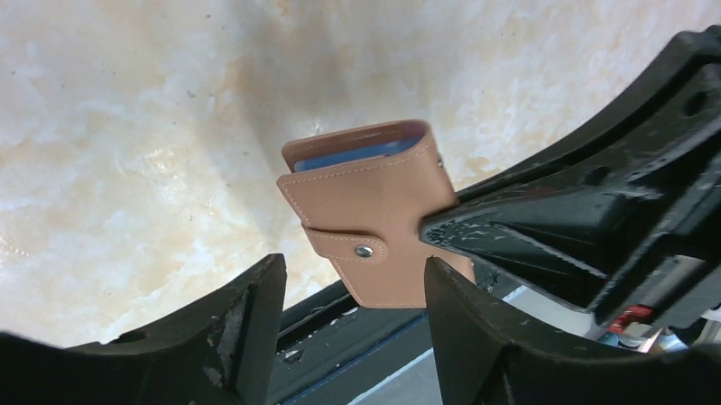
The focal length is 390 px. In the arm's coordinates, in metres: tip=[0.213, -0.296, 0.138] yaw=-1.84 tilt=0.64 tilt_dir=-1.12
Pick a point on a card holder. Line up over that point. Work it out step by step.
Card holder: pixel (360, 200)
Spot straight below the gripper: (293, 208)
Gap right in the picture ≈ 0.025 m
Gap up in the picture ≈ 0.009 m
Picture right, in the arm's axes = (cos(yaw), sin(yaw)) = (cos(-1.84), sin(-1.84)) = (-0.266, -0.964)
Picture up, in the arm's axes = (-sin(yaw), cos(yaw)) = (0.964, -0.266)
Move = gap right * picture right + gap up * picture up = 0.025 * (-0.266, -0.964) + 0.009 * (0.964, -0.266) = (0.002, -0.026) m
Target = tip + move = (0.213, -0.296) + (0.002, -0.026) = (0.215, -0.322) m
Distance to move = sqrt(0.002^2 + (-0.026)^2) = 0.026 m
Lined up before moving (within 0.02 m)? 0.026 >= 0.02, so no
